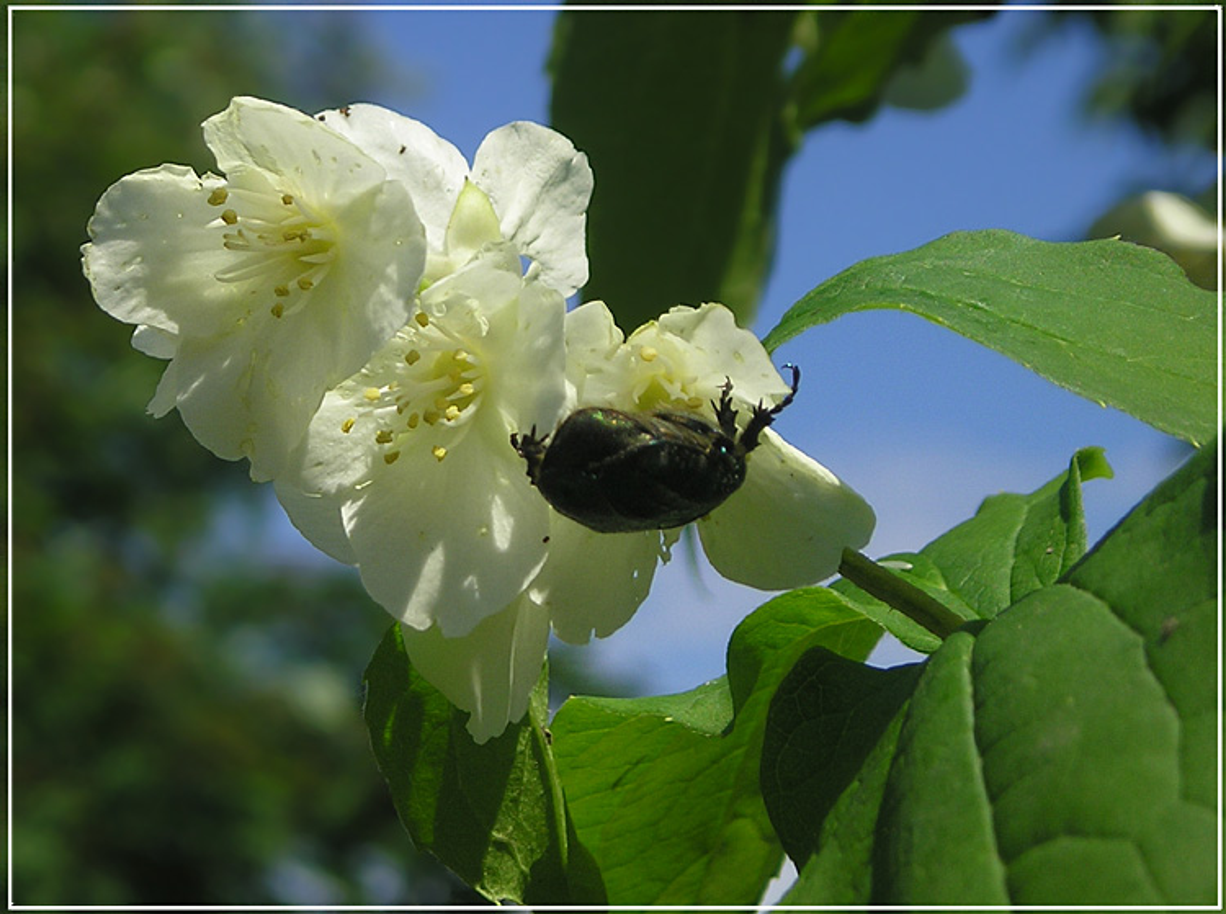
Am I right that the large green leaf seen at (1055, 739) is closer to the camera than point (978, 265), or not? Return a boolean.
True

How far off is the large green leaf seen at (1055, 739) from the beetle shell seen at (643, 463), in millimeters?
38 mm.

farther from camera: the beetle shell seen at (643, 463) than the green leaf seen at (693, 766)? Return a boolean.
False

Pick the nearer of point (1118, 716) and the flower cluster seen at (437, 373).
Point (1118, 716).

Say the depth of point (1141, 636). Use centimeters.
13.9 cm.

